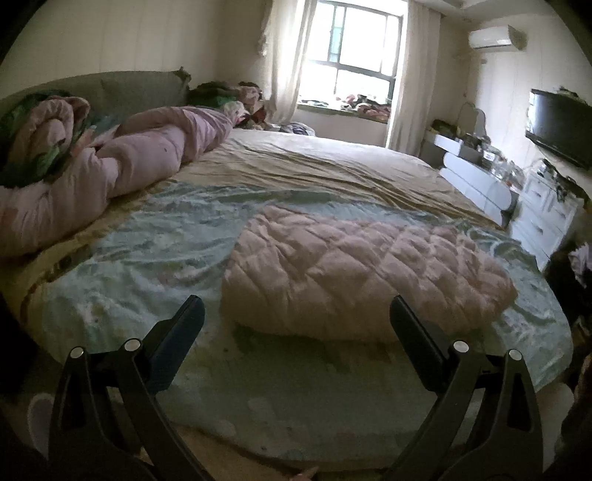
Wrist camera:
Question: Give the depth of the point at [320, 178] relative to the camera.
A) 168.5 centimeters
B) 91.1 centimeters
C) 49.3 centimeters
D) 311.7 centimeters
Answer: B

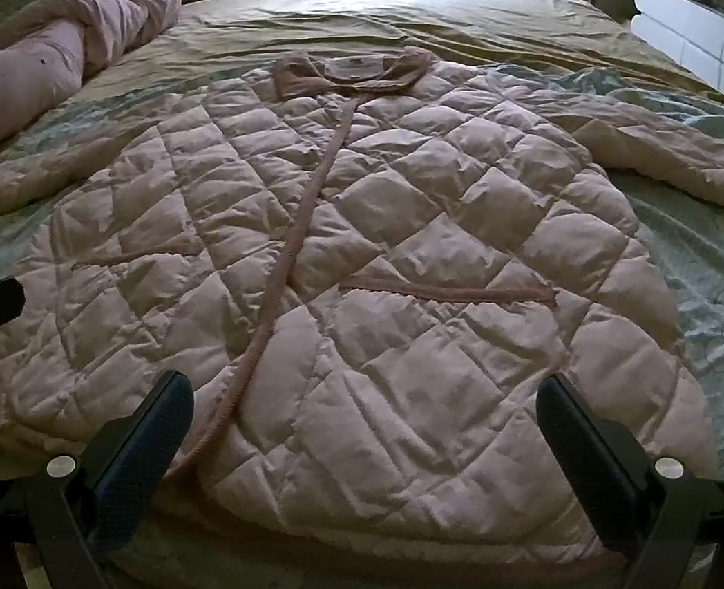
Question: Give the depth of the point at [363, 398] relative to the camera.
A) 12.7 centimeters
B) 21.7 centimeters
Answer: B

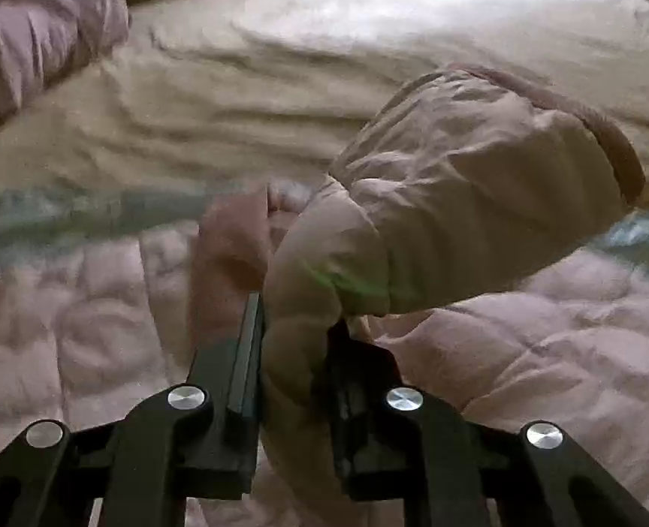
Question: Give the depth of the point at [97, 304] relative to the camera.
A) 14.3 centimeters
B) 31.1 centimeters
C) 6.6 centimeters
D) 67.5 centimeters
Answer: B

